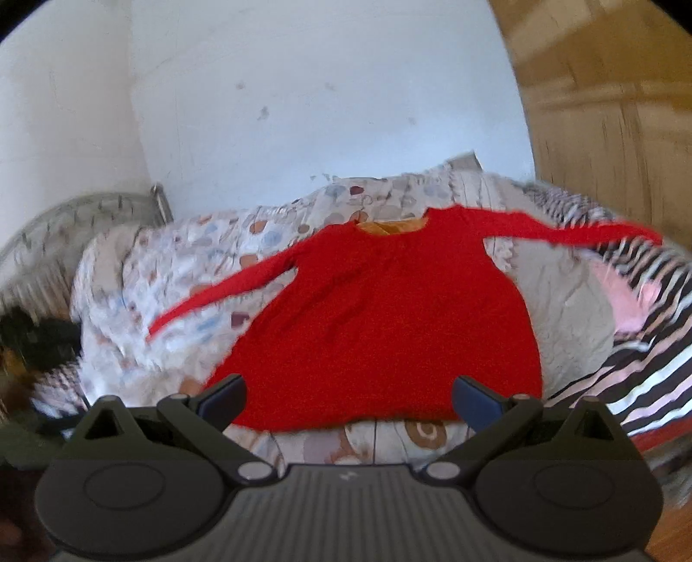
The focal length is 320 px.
[request] What depth does the camera see the point at x=280, y=65 at? (in centimeters)
[reply] 142 centimeters
[request] How long would a straight line from the point at x=330, y=146 to the point at x=193, y=259 be? (in centimeters)
[reply] 109 centimeters
[request] What's the straight distance from the point at x=211, y=53 over to the point at x=251, y=373? (in centimeters)
[reply] 206 centimeters
[request] Can you tell how far the point at x=193, y=259 is from the camera? (in centimeters)
[reply] 87 centimeters
[request] Taking the point at x=492, y=214 as the closer one, how much farther is the point at x=368, y=123? (in centimeters)
[reply] 84 centimeters
[request] For my depth test, please say which of the point at x=330, y=146 and the point at x=251, y=373 is the farther object.
[reply] The point at x=330, y=146
[request] For this image, determine the depth of the point at x=211, y=53. (in centimeters)
[reply] 142 centimeters
